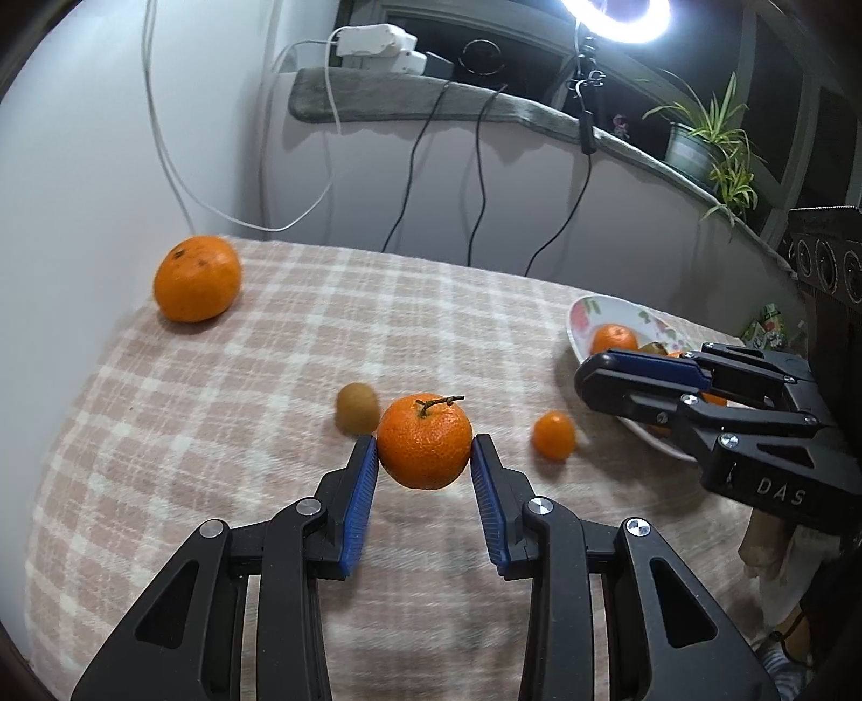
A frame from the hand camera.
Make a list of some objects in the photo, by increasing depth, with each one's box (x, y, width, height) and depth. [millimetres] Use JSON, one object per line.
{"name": "large orange fruit", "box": [377, 393, 95, 97], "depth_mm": 107}
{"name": "brown round fruit", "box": [335, 383, 45, 52], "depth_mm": 163}
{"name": "large orange fruit", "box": [532, 411, 45, 51], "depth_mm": 172}
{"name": "large orange fruit", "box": [153, 236, 88, 86], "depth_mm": 179}
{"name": "white floral plate", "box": [566, 294, 130, 168], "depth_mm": 257}

